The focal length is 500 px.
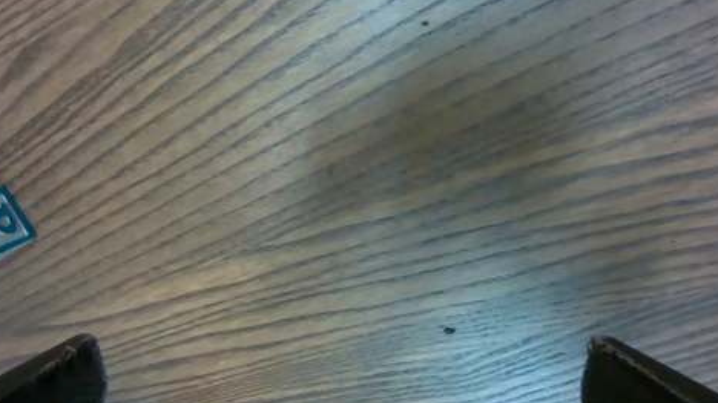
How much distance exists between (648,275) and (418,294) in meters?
0.085

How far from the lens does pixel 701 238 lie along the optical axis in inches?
7.09

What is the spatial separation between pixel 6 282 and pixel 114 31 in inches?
5.76

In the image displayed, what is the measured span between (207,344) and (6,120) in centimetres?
13.9

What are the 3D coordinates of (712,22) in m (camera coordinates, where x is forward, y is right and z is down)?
(0.160, 0.113, -0.057)

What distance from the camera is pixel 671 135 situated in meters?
0.172

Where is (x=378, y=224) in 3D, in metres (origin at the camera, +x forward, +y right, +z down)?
(0.201, 0.007, 0.009)

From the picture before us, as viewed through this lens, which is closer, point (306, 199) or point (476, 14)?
point (476, 14)

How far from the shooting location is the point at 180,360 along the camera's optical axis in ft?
0.791

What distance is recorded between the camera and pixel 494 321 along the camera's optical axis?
204 mm

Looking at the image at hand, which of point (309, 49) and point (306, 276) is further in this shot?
point (306, 276)

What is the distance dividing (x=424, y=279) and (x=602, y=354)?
0.114 m

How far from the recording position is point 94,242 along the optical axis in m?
0.230

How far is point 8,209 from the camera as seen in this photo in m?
0.227

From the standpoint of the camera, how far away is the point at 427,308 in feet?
0.683

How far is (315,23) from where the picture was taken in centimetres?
18.2

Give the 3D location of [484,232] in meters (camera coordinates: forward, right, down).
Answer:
(0.194, 0.048, 0.012)

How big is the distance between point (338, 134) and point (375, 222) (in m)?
0.039

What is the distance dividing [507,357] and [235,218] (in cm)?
12.7

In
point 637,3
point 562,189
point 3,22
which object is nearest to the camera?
point 637,3

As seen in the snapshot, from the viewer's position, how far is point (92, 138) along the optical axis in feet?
0.702

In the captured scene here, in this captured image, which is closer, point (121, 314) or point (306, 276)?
point (306, 276)

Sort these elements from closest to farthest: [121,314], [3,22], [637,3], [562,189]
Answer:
[637,3], [562,189], [3,22], [121,314]
